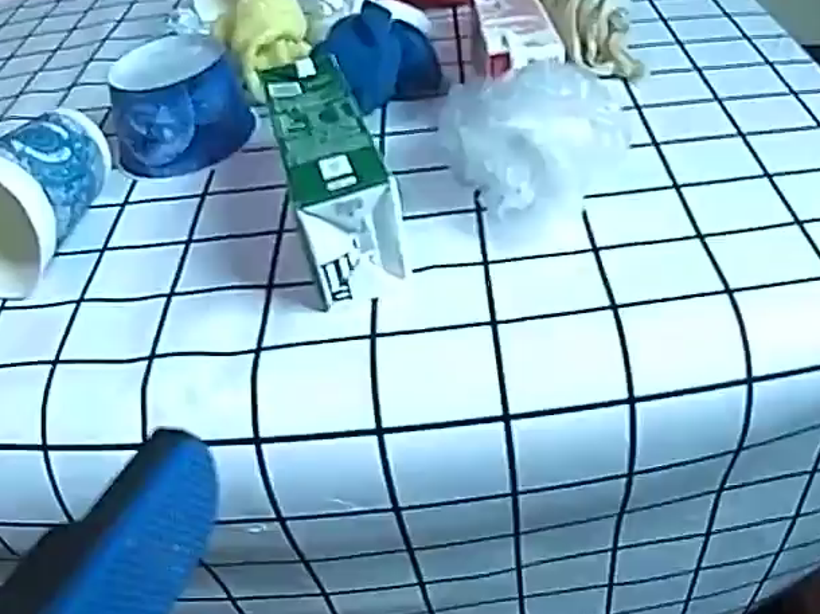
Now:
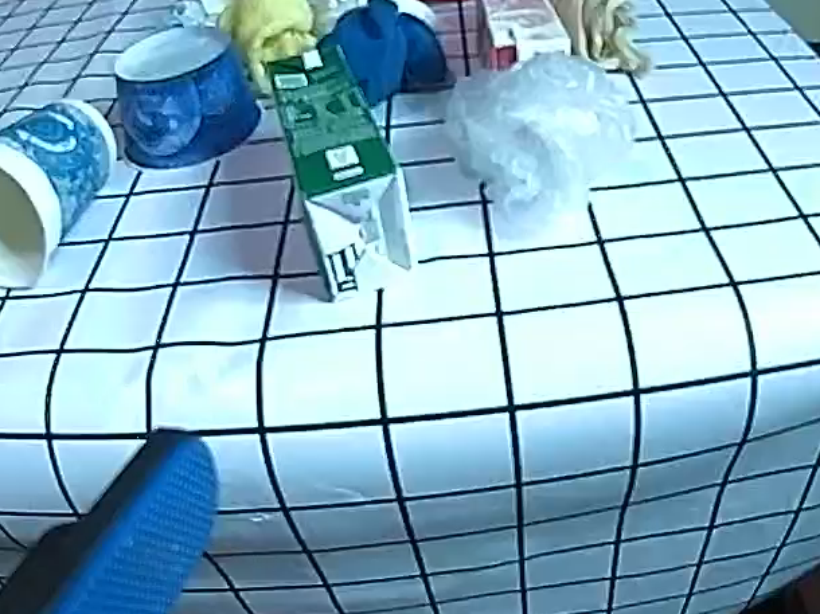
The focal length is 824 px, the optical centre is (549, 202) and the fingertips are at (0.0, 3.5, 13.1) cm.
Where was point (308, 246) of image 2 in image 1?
[302, 256]
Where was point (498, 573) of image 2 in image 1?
[495, 580]
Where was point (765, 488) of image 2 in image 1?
[762, 494]
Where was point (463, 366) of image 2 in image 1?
[457, 375]
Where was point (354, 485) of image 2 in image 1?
[350, 495]
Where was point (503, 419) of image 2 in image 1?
[498, 428]
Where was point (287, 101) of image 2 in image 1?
[280, 110]
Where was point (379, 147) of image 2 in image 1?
[373, 156]
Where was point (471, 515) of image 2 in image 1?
[467, 523]
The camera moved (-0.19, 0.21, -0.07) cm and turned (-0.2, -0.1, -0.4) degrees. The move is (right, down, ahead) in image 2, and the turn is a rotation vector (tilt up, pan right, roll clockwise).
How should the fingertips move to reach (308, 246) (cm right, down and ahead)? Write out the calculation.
In image 1: (302, 256)
Lens distortion: small
Without the rotation = (302, 256) rotated by (0.2, 0.1, 0.4) degrees = (303, 251)
Disparity in x = 303 − 308 = -5 px, too small to triangulate
Depth by eye ≈ 34.6 cm
Right of the camera ≈ -10.4 cm
Down from the camera ≈ 1.9 cm
From the fingertips = (right, down, depth) − fingertips = (-10.4, 1.9, 34.6) − (0.0, 3.5, 13.1) = (-10.4, -1.6, 21.5) cm
If I closed now, would that point be between the fingertips? no
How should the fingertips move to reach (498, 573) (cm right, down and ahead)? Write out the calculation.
In image 1: (495, 580)
Lens distortion: too large to triangulate
Depth by eye ≈ 36.0 cm
Right of the camera ≈ -2.4 cm
Down from the camera ≈ 17.5 cm
From the fingertips = (right, down, depth) − fingertips = (-2.4, 17.5, 36.0) − (0.0, 3.5, 13.1) = (-2.4, 14.0, 22.9) cm
If I closed now, would that point be between the fingertips? no
